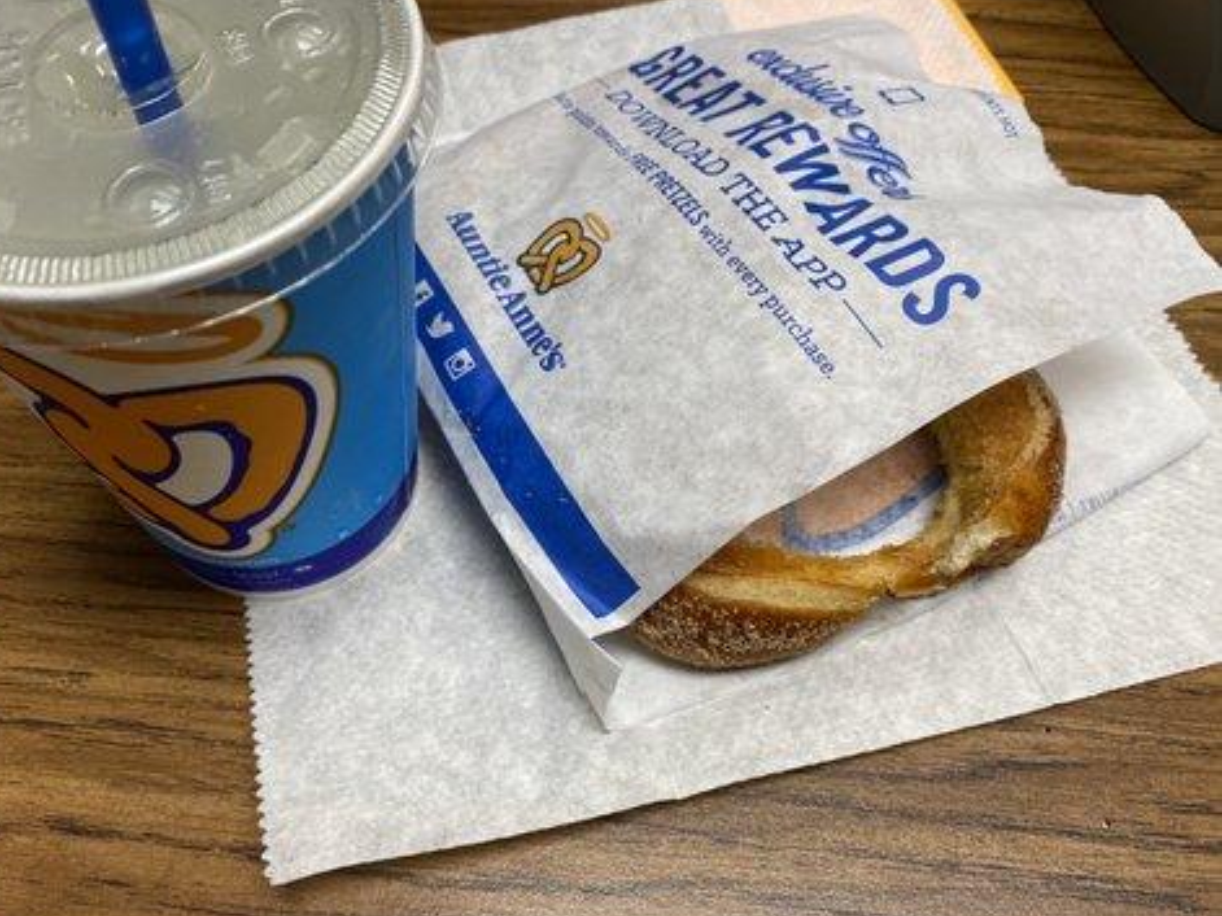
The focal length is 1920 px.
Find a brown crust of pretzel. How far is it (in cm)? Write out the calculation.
Location: (841, 590)
Opposite edges: (670, 657), (1065, 445)
Span in the image = √((1065 - 670)² + (657 - 445)²) = 448 px
Physical span ≈ 9.7 cm
Depth = focal length · physical span / span in the image = 1920 · 9.7 / 448 = 41.6 cm
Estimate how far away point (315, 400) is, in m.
0.39
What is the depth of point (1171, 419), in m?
0.45
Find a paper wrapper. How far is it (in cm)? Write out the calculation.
Location: (522, 738)
Opposite edges: (258, 722), (1215, 504)
Span in the image = √((1215 - 258)² + (722 - 504)²) = 982 px
Physical span ≈ 21.3 cm
Depth = focal length · physical span / span in the image = 1920 · 21.3 / 982 = 41.6 cm
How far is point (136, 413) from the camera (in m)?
0.37
